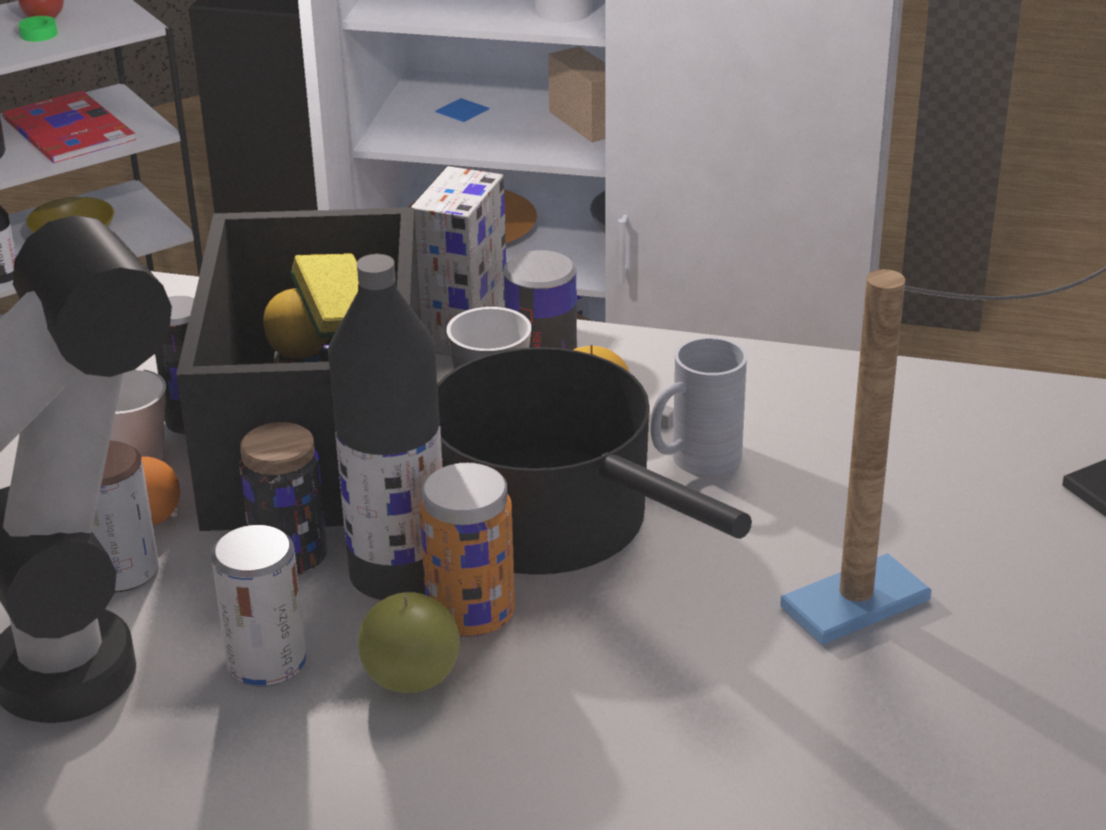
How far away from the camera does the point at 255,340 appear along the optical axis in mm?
1968

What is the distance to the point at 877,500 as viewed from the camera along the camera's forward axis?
1.566m

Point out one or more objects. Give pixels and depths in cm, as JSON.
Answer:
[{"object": "pot", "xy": [562, 429], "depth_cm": 182.6}, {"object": "box", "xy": [460, 248], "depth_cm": 191.3}]

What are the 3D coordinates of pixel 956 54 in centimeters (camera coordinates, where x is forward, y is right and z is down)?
(322.9, 68.4, -61.1)

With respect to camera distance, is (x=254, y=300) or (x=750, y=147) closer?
(x=254, y=300)

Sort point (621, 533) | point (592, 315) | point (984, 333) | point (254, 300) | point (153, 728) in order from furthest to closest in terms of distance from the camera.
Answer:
point (984, 333) > point (592, 315) > point (254, 300) > point (621, 533) > point (153, 728)

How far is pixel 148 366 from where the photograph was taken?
1.983 m

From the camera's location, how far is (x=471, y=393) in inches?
70.04

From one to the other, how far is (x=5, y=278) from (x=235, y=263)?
1.184 m

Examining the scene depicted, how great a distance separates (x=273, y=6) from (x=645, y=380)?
5.424ft

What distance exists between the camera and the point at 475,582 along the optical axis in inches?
62.04

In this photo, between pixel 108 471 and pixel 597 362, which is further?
pixel 597 362

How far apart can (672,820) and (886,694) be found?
227 millimetres

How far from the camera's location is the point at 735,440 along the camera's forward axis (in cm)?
179.4

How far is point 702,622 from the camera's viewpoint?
1627 millimetres

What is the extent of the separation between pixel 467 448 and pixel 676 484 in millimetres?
299

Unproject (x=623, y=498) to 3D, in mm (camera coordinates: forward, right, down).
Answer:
(1679, 62, 74)

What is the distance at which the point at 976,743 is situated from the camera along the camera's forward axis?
1.498 metres
